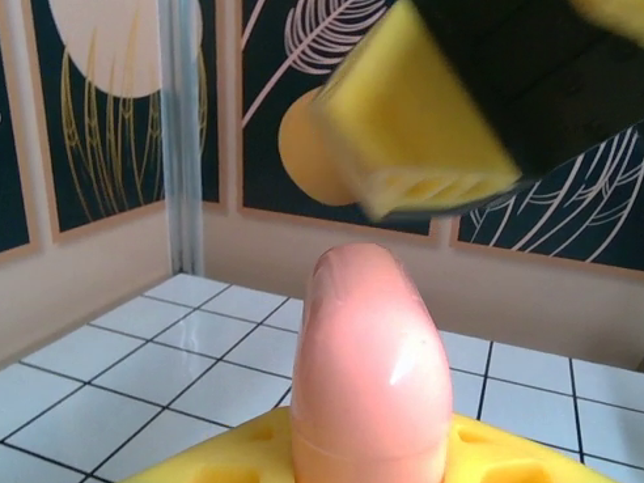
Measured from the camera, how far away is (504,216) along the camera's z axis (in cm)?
70.2

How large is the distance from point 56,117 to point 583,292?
0.72 metres

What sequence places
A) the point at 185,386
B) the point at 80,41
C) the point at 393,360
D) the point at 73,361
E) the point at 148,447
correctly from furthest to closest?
the point at 80,41, the point at 73,361, the point at 185,386, the point at 148,447, the point at 393,360

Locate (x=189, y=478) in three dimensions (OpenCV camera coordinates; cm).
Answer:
(-1.7, 3.0, 6.6)

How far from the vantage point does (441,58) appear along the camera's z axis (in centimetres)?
13.6

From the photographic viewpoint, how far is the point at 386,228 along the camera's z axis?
0.77m

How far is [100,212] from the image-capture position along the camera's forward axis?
29.04 inches

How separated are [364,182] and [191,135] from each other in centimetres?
78.1

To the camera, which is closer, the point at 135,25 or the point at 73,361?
the point at 73,361

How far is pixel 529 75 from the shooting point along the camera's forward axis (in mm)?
145

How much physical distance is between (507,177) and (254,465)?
100mm

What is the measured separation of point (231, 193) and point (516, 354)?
0.50 metres

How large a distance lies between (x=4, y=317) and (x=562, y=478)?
69.0 centimetres

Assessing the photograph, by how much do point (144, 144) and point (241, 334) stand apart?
33.5 centimetres

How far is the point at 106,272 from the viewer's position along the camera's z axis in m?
0.77

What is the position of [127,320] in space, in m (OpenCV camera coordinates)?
(-0.257, 0.104, 0.698)

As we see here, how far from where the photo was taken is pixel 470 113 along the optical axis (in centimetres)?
13.5

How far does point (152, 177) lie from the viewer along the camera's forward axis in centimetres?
82.8

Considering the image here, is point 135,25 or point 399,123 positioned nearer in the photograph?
point 399,123

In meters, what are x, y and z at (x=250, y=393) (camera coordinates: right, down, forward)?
(-0.076, 0.163, 0.556)

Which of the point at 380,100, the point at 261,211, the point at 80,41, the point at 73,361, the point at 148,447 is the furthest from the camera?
the point at 261,211

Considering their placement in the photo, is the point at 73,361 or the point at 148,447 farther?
the point at 73,361

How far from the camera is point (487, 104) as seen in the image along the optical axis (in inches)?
5.68
